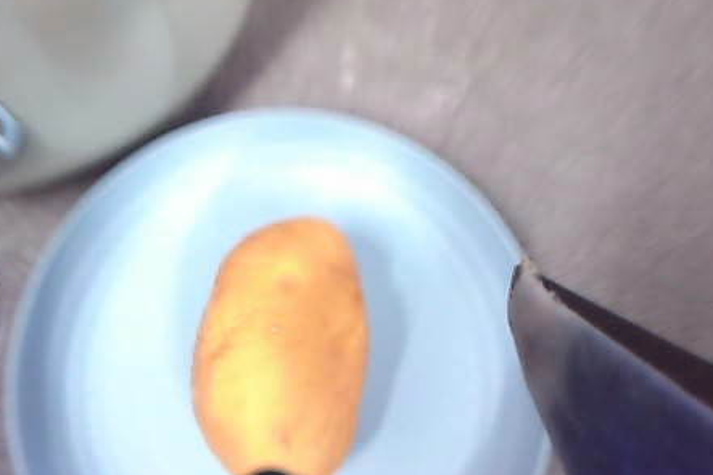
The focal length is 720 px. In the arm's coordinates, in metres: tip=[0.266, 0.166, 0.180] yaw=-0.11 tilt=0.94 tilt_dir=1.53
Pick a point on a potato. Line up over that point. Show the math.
Potato: at (280, 363)
Going straight down, the gripper lands at: (286, 417)
Offset right in the image ≈ -0.002 m
Offset up in the image ≈ 0.015 m
Image right, in the arm's axes = (cos(yaw), sin(yaw)) = (cos(-0.11), sin(-0.11)) = (0.994, -0.110)
Image up, in the arm's axes = (-sin(yaw), cos(yaw)) = (0.110, 0.994)
Move = offset right · image right + offset up · image up = -0.002 · (0.994, -0.110) + 0.015 · (0.110, 0.994) = (0.000, 0.015) m
New position = tip + move = (0.266, 0.166) + (0.000, 0.015) = (0.266, 0.181) m
Distance to move = √(0.000² + 0.015²) = 0.015 m
Lined up already (within 0.02 m)? 0.015 < 0.02, so yes
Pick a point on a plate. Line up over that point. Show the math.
Plate: at (108, 448)
Going straight down, the gripper lands at: (286, 417)
Offset right in the image ≈ -0.070 m
Offset up in the image ≈ 0.000 m
Image right, in the arm's axes = (cos(yaw), sin(yaw)) = (cos(-0.11), sin(-0.11)) = (0.994, -0.110)
Image up, in the arm's axes = (-sin(yaw), cos(yaw)) = (0.110, 0.994)
Move = offset right · image right + offset up · image up = -0.070 · (0.994, -0.110) + 0.000 · (0.110, 0.994) = (-0.070, 0.008) m
New position = tip + move = (0.266, 0.166) + (-0.070, 0.008) = (0.196, 0.174) m
Distance to move = √((-0.070)² + 0.008²) = 0.070 m
Lined up already (within 0.02 m)? 0.070 ≥ 0.02, so no
